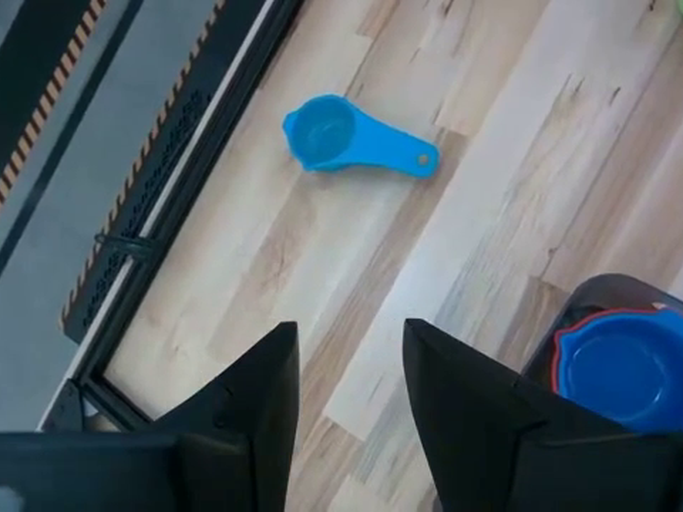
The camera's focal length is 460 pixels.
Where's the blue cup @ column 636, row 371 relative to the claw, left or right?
That's right.
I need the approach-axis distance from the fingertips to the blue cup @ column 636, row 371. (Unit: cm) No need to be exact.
17 centimetres or so.
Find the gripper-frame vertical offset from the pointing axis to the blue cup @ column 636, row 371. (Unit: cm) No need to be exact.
You'd move 12 centimetres down.
